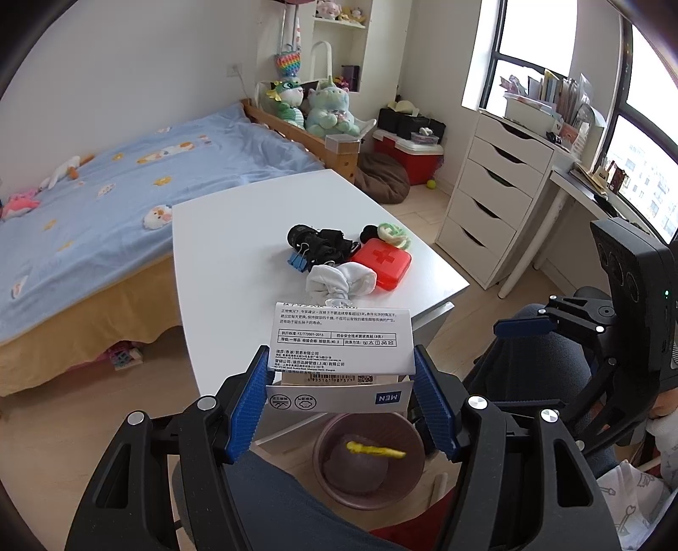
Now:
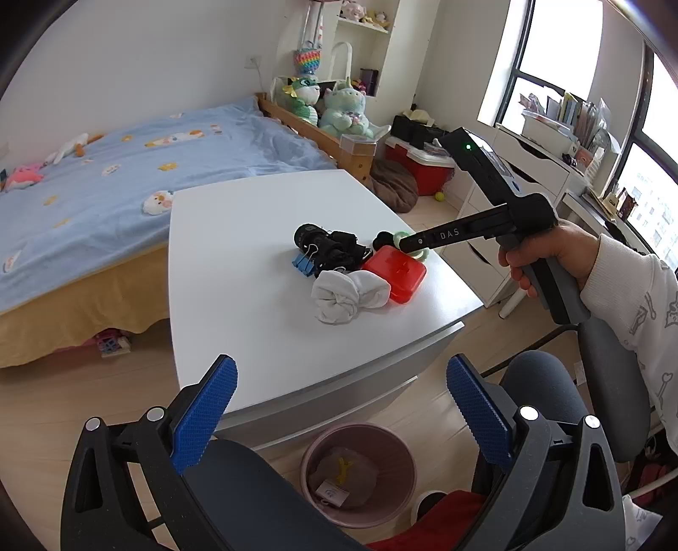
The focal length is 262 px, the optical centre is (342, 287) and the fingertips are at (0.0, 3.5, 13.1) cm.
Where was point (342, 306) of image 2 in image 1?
[334, 295]
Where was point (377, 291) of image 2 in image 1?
[364, 280]
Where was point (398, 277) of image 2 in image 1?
[384, 266]
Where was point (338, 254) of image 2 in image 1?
[327, 250]
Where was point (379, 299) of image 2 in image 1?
[367, 286]
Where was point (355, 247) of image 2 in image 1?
[342, 242]
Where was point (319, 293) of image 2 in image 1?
[312, 286]
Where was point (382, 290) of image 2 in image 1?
[368, 278]
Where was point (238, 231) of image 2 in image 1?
[235, 237]
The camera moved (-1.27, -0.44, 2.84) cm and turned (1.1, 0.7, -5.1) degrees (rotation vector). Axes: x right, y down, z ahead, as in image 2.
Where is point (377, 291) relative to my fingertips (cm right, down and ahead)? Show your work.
Same point in image 1: (364, 280)
Lens distortion: small
Without the rotation = (364, 280) rotated by (-1.1, -0.7, 5.1) degrees = (361, 287)
Shift in x = 361 - 377 = -16 px
Pixels from centre = 361 - 342 = 19 px
Depth = (focal length · move right - pixels from centre · move ahead) / shift = (262 · (-1.27) - 19 · 2.84) / (-16) = (-332.74 - 53.96) / (-16) = -386.7 / (-16) = 24.2 cm
Right of the camera = (x - centre x) · depth / focal length = (377 - 342) · 24.2 / 262 = 3.2 cm
Down from the camera = (y - centre y) · depth / focal length = (291 - 287) · 24.2 / 262 = 0.4 cm
Offset = (right, down, depth) - fingertips = (3.2, 0.4, 24.2) - (0.0, 3.5, 13.1) = (3.2, -3.1, 11.1) cm
Between the fingers? no
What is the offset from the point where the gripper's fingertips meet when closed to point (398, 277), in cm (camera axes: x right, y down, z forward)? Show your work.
Same point in image 1: (384, 266)
Lens distortion: small
Without the rotation = (384, 266) rotated by (-1.1, -0.7, 5.1) degrees = (382, 275)
Shift in x = 382 - 398 = -16 px
Pixels from centre = 382 - 342 = 40 px
Depth = (focal length · move right - pixels from centre · move ahead) / shift = (262 · (-1.27) - 40 · 2.84) / (-16) = (-332.74 - 113.6) / (-16) = -446.34 / (-16) = 27.9 cm
Right of the camera = (x - centre x) · depth / focal length = (398 - 342) · 27.9 / 262 = 6.0 cm
Down from the camera = (y - centre y) · depth / focal length = (277 - 287) · 27.9 / 262 = -1.1 cm
Offset = (right, down, depth) - fingertips = (6.0, -1.1, 27.9) - (0.0, 3.5, 13.1) = (6.0, -4.6, 14.8) cm
Between the fingers? no
